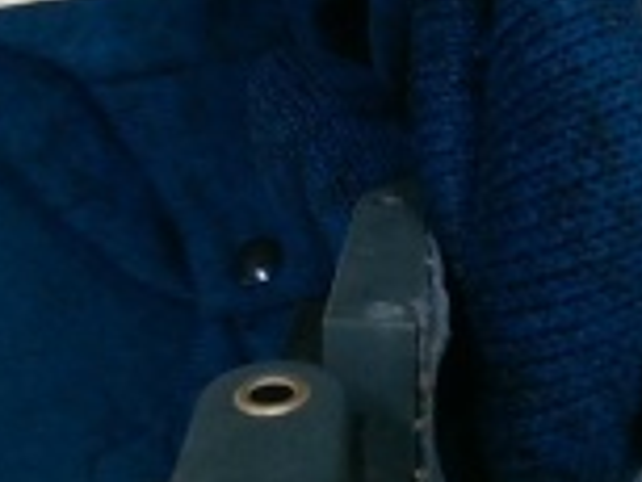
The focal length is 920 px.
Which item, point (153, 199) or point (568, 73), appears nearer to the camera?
point (568, 73)

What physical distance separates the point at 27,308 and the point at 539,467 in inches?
6.73

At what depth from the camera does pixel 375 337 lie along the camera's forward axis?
3.05 inches

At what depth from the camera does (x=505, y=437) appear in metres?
0.090

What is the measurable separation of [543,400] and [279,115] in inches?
3.71

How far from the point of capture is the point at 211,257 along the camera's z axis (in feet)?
0.750

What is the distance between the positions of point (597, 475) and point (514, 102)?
37mm

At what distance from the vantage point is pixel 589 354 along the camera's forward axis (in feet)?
0.274

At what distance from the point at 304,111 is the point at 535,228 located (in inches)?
3.31

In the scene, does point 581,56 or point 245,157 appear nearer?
point 581,56

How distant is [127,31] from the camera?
256 mm

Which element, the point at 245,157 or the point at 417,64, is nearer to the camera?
the point at 417,64

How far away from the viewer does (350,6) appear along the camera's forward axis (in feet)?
0.409

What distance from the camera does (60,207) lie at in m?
0.238

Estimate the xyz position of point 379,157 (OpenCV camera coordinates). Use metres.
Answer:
(0.009, -0.013, 0.141)

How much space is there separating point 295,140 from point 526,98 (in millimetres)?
85

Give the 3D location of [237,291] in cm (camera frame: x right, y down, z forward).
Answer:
(-1.9, 1.2, 22.5)

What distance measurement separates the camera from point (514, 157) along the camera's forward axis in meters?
0.084

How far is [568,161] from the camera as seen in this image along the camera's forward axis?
0.264ft

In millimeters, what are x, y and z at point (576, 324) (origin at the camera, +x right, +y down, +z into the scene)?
(24, 8, 83)
